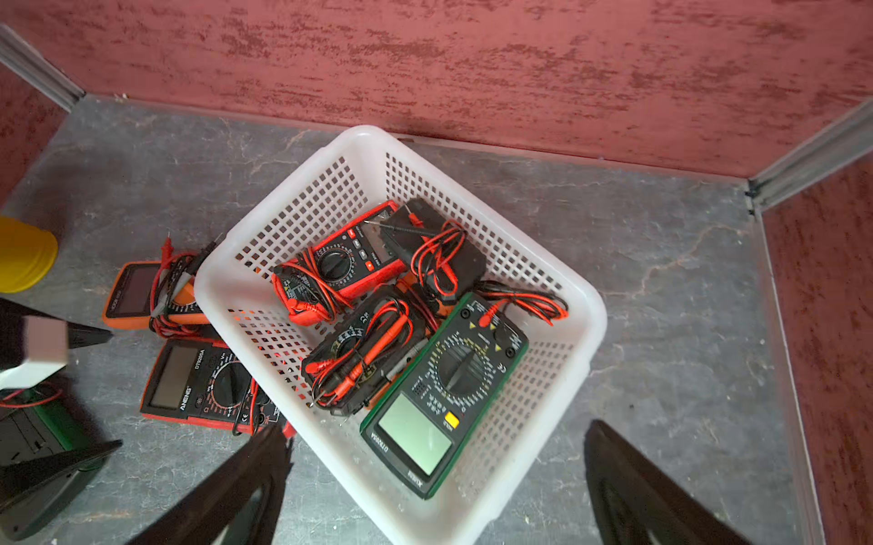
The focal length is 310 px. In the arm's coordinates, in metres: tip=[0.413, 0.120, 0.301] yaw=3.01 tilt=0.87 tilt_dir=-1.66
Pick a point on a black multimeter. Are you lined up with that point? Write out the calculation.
Black multimeter: at (416, 430)
Going straight down, the gripper lands at: (445, 419)
Gap right in the image ≈ -0.027 m
Gap up in the image ≈ -0.009 m
Image right, in the arm's axes = (cos(yaw), sin(yaw)) = (cos(3.01), sin(3.01)) = (-0.991, 0.131)
Image up, in the arm's axes = (-sin(yaw), cos(yaw)) = (-0.131, -0.991)
Move = gap right · image right + gap up · image up = -0.027 · (-0.991, 0.131) + (-0.009) · (-0.131, -0.991) = (0.028, 0.005) m
Target = tip + move = (0.413, 0.120) + (0.028, 0.005) = (0.441, 0.125) m
Distance to move = √(0.028² + 0.005²) = 0.028 m
Lined up (within 0.02 m)? 0.028 ≥ 0.02, so no
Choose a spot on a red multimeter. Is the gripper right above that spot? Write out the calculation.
Red multimeter: at (356, 262)
Going straight down, the gripper lands at: (445, 419)
Gap right in the image ≈ -0.104 m
Gap up in the image ≈ 0.157 m
Image right, in the arm's axes = (cos(yaw), sin(yaw)) = (cos(3.01), sin(3.01)) = (-0.991, 0.131)
Image up, in the arm's axes = (-sin(yaw), cos(yaw)) = (-0.131, -0.991)
Move = gap right · image right + gap up · image up = -0.104 · (-0.991, 0.131) + 0.157 · (-0.131, -0.991) = (0.082, -0.169) m
Target = tip + move = (0.413, 0.120) + (0.082, -0.169) = (0.495, -0.049) m
Distance to move = √(0.082² + (-0.169)²) = 0.188 m
Lined up (within 0.02 m)? 0.188 ≥ 0.02, so no
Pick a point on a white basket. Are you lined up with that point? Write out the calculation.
White basket: at (365, 169)
Going straight down, the gripper lands at: (445, 419)
Gap right in the image ≈ -0.101 m
Gap up in the image ≈ 0.274 m
Image right, in the arm's axes = (cos(yaw), sin(yaw)) = (cos(3.01), sin(3.01)) = (-0.991, 0.131)
Image up, in the arm's axes = (-sin(yaw), cos(yaw)) = (-0.131, -0.991)
Move = gap right · image right + gap up · image up = -0.101 · (-0.991, 0.131) + 0.274 · (-0.131, -0.991) = (0.064, -0.285) m
Target = tip + move = (0.413, 0.120) + (0.064, -0.285) = (0.477, -0.165) m
Distance to move = √(0.064² + (-0.285)²) = 0.292 m
Lined up (within 0.02 m)? 0.292 ≥ 0.02, so no
